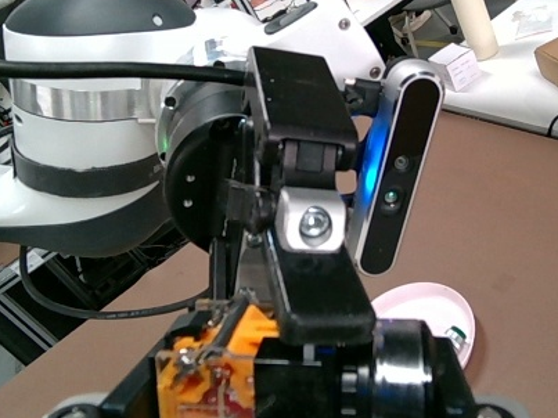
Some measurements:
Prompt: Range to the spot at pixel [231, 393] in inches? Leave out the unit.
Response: 5.0

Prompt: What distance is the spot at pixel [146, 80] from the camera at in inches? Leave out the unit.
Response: 10.6

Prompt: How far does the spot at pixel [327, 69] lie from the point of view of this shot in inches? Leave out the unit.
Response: 7.5

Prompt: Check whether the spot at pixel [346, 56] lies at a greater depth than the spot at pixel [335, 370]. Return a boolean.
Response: True

